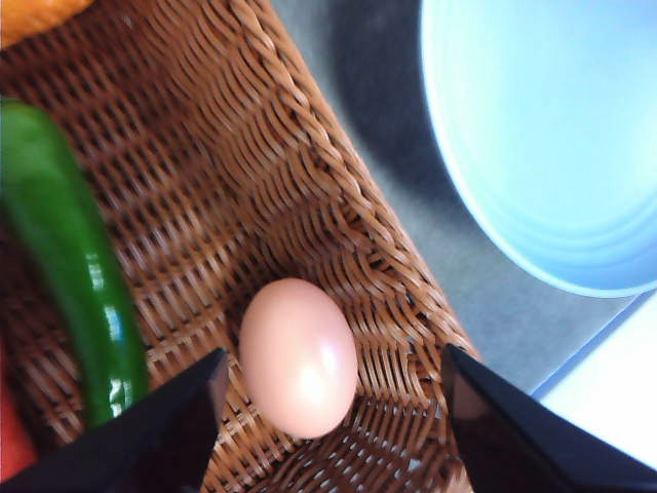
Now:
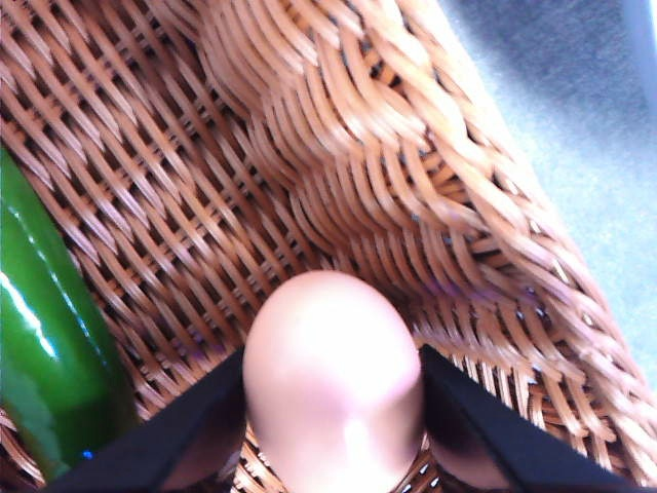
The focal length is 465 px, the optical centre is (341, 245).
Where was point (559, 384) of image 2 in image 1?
[423, 347]
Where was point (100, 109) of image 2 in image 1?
[149, 180]
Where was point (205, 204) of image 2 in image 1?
[207, 243]
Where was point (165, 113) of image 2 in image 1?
[189, 186]
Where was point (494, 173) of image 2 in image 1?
[376, 214]
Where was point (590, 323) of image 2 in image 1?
[433, 301]
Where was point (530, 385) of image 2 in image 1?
[408, 355]
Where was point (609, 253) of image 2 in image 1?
[471, 299]
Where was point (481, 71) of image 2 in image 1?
[382, 178]
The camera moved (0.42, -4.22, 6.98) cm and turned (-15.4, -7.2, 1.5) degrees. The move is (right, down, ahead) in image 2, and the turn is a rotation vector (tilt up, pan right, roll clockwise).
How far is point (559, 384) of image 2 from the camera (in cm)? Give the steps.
In image 1: (423, 347)
Lens distortion: small
Without the rotation = (423, 347) rotated by (15.4, 7.2, -1.5) degrees = (484, 218)
Parallax in y = 218 − 384 = -166 px
Pixels from centre = 218 − 245 = -27 px
Depth = (focal length × move down − pixels from centre × move ahead) / parallax = (465 × (-4.22) − (-27) × 6.98) / (-166) = (-1962.3 − (-188.46)) / (-166) = -1773.84 / (-166) = 10.7 cm
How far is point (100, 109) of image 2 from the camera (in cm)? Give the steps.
In image 1: (149, 180)
Lens distortion: small
Without the rotation = (149, 180) rotated by (15.4, 7.2, -1.5) degrees = (200, 55)
Parallax in x = 200 − 100 = 100 px
Pixels from centre = 200 − 341 = -141 px
Depth = (focal length × move right − pixels from centre × move ahead) / parallax = (465 × 0.42 − (-141) × 6.98) / 100 = (195.3 − (-984.18)) / 100 = 1179.48 / 100 = 11.8 cm
